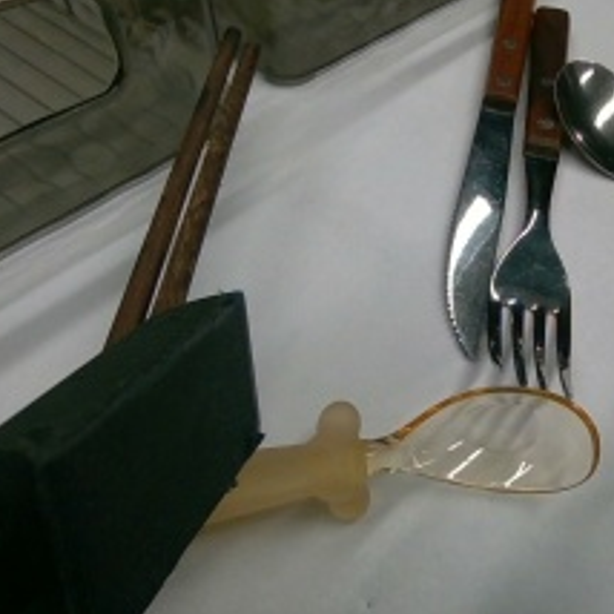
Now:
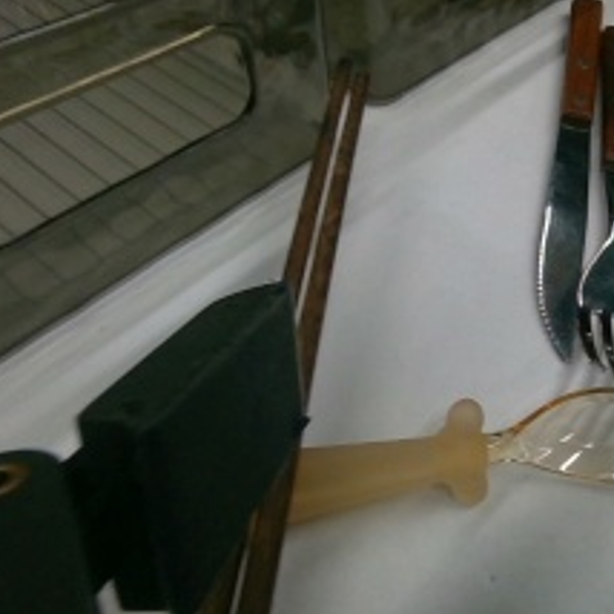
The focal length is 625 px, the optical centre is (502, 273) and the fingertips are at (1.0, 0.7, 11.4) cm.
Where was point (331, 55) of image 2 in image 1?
[219, 24]
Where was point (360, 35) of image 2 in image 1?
[261, 7]
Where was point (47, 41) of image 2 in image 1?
out of view
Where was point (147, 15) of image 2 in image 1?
out of view
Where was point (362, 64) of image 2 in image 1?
[257, 36]
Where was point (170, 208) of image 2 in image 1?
[31, 189]
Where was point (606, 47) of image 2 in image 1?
[537, 28]
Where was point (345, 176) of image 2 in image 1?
[222, 154]
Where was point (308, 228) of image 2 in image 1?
[172, 211]
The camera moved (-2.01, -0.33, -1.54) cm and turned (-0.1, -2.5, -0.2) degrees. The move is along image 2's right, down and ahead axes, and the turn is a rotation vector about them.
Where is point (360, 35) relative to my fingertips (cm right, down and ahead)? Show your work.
Same point in image 1: (261, 7)
Lens distortion: small
With the camera's turn undone = (261, 7) rotated by (0.1, 2.5, 0.2) degrees = (293, 9)
Disparity in x = 293 - 360 = -67 px
Pixels from centre = 293 - 502 = -209 px
Depth = (focal length * move right - pixels from centre * move ahead) / disparity = (625 * (-2.01) - (-209) * (-1.54)) / (-67) = (-1256.25 - 321.86) / (-67) = -1578.11 / (-67) = 23.6 cm
Right of the camera = (x - centre x) * depth / focal length = (360 - 502) * 23.6 / 625 = -5.4 cm
Down from the camera = (y - centre y) * depth / focal length = (35 - 273) * 23.6 / 625 = -9.0 cm
From the fingertips = (right, down, depth) - fingertips = (-5.4, -9.0, 23.6) - (1.0, 0.7, 11.4) = (-6.4, -9.7, 12.2) cm
If I closed now, would that point be between the fingertips? no
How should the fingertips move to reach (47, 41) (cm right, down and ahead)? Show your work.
Same point in image 1: out of view, so can't triangulate
Estimated depth: about 13.2 cm
Right of the camera = (x - centre x) * depth / focal length = (47 - 502) * 13.2 / 625 = -9.6 cm
Down from the camera = (y - centre y) * depth / focal length = (41 - 273) * 13.2 / 625 = -4.9 cm
From the fingertips = (right, down, depth) - fingertips = (-9.6, -4.9, 13.2) - (1.0, 0.7, 11.4) = (-10.6, -5.6, 1.8) cm
If I closed now, would that point be between the fingertips? no
